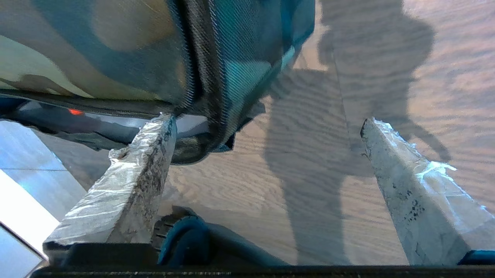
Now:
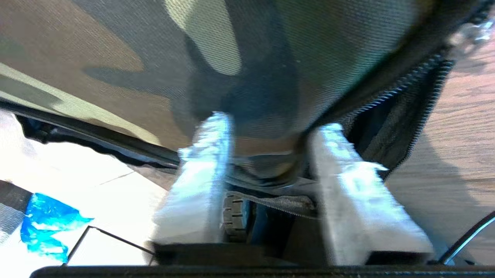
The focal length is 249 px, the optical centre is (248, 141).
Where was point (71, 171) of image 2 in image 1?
out of view
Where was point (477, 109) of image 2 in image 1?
[362, 223]
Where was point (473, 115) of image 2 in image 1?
[359, 227]
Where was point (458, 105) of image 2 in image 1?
[351, 216]
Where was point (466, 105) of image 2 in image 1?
[356, 219]
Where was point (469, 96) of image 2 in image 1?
[358, 213]
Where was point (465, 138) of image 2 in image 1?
[353, 241]
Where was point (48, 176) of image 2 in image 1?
out of view
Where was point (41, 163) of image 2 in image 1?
out of view
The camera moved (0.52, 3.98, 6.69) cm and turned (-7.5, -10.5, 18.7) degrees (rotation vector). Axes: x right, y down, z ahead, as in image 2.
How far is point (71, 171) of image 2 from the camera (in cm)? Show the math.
Match in image 1: out of view, so can't triangulate
Depth by eye ≈ 85.3 cm
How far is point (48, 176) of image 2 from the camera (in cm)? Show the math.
Match in image 1: out of view, so can't triangulate
Depth by eye ≈ 99.4 cm
